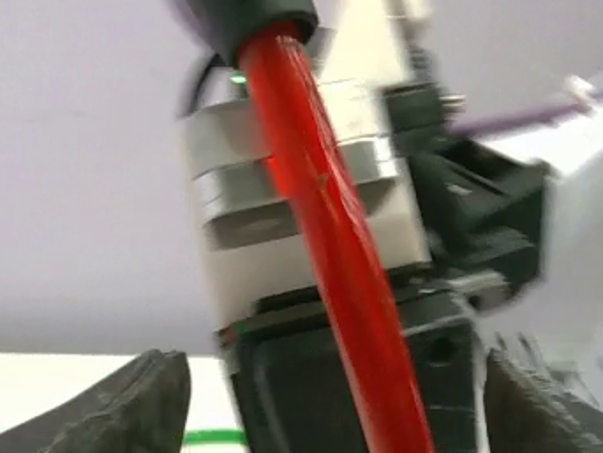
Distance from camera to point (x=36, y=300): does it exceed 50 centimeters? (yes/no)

yes

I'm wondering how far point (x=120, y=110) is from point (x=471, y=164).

~52.1 centimeters

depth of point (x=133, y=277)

~84.3 centimeters

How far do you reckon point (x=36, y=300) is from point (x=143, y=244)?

~16.6 centimeters

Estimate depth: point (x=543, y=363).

~82.5 centimeters

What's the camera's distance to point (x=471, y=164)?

~31.0 centimeters

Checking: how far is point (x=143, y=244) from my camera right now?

~82.2 centimeters

